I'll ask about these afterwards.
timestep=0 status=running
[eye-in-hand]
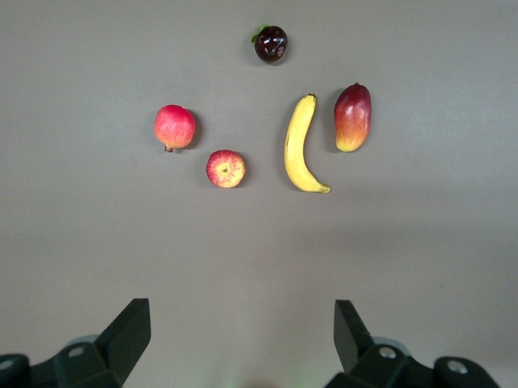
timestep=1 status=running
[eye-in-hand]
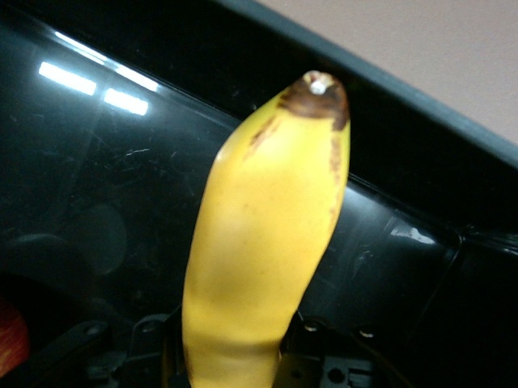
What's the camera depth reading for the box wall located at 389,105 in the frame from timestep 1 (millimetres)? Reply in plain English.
It's about 88 mm away.
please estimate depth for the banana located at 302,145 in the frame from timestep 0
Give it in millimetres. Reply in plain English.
597 mm from the camera.
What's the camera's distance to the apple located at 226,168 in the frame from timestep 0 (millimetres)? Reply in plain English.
Maybe 580 mm.
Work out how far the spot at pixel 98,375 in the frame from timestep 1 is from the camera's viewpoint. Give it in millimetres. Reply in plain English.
Roughly 100 mm from the viewpoint.
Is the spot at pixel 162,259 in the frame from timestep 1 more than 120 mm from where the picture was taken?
Yes
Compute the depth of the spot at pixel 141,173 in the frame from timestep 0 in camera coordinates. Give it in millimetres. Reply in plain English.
It's 648 mm away.
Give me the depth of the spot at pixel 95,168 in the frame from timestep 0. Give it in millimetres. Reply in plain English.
Roughly 649 mm from the viewpoint.
